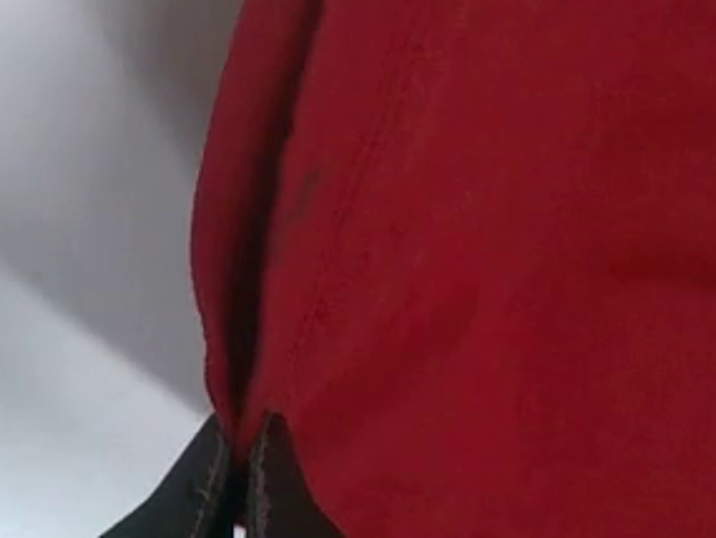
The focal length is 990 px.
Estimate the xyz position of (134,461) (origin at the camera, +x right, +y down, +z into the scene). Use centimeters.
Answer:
(-6.9, 5.9, 29.7)

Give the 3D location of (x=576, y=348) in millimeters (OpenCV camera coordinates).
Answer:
(75, 28, 347)

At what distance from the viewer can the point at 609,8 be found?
0.991ft

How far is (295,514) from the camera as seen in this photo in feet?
0.334

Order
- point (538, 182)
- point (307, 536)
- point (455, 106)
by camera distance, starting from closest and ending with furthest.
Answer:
point (307, 536) → point (455, 106) → point (538, 182)

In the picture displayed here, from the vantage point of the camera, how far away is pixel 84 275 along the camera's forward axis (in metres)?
0.266

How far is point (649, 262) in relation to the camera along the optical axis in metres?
0.355

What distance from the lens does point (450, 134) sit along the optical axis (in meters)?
0.270

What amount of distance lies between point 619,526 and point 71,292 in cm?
24.9

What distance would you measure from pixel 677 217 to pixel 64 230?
213 millimetres

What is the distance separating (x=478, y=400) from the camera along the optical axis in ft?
1.072

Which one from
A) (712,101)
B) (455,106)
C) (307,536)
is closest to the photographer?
(307,536)

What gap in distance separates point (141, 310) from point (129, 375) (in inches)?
0.81

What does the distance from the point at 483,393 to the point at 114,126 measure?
0.148m

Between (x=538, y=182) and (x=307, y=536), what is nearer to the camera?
(x=307, y=536)

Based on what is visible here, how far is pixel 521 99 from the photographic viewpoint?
28.8 centimetres

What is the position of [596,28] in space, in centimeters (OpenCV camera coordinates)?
(7.0, -7.1, 30.1)

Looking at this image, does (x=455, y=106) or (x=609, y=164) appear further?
(x=609, y=164)

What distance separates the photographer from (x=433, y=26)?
24.9 cm

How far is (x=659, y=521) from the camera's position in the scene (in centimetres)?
41.6

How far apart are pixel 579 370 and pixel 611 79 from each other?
10.2 centimetres

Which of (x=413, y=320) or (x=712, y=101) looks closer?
(x=413, y=320)

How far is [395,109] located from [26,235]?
10.0 cm
